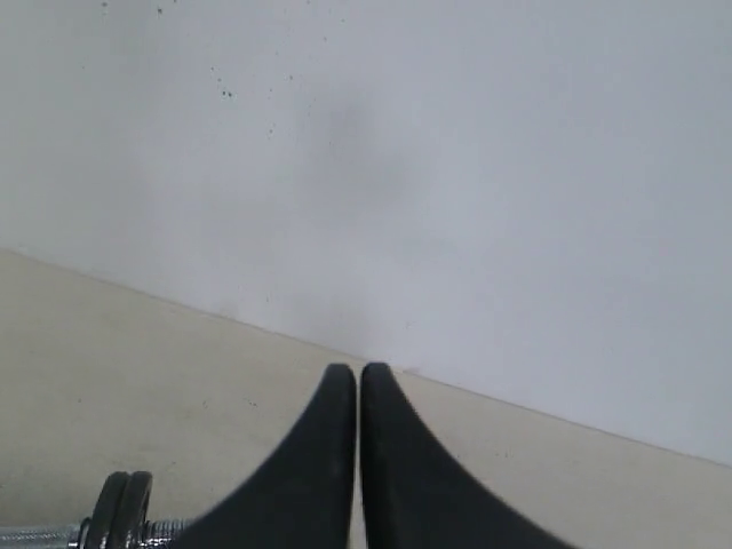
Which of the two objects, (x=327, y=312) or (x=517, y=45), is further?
(x=327, y=312)

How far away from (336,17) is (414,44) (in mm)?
86

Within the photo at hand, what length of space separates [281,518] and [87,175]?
0.82 metres

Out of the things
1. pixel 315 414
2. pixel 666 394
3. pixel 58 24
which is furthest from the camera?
pixel 58 24

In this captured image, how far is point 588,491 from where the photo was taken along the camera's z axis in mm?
553

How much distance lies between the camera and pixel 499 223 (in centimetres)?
59.0

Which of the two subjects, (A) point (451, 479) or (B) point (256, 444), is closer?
(A) point (451, 479)

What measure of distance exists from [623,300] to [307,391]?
0.36m

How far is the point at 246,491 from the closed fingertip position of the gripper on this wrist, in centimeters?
5.1

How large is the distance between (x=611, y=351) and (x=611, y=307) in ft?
0.17

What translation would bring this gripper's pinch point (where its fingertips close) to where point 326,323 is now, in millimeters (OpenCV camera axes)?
(-48, 65, 607)

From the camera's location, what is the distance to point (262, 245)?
28.25 inches

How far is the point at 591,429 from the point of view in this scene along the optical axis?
0.64 metres

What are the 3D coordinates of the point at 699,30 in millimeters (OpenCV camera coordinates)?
(272, -177, 461)

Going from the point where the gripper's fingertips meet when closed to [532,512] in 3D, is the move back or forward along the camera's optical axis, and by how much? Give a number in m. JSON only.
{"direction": "forward", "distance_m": 0.400}

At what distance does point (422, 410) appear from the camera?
0.65 meters

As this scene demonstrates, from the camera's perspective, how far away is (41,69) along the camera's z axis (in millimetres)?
742

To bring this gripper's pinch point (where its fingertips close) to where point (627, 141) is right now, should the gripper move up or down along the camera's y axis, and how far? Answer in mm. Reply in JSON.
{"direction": "up", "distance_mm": 129}

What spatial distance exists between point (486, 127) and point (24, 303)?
2.237 ft

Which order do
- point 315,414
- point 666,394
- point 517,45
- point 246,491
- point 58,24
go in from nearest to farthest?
point 246,491, point 315,414, point 517,45, point 666,394, point 58,24

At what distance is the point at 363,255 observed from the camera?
0.67 m

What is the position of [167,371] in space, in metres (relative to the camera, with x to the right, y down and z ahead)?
(-0.236, 0.148, 0.682)

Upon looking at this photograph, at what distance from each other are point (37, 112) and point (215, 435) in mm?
512

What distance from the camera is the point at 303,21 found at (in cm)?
58.6

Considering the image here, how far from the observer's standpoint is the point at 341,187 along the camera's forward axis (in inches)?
25.31

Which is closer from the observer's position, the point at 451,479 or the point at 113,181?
the point at 451,479

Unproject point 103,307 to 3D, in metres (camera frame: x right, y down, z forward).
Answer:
(-0.375, 0.084, 0.818)
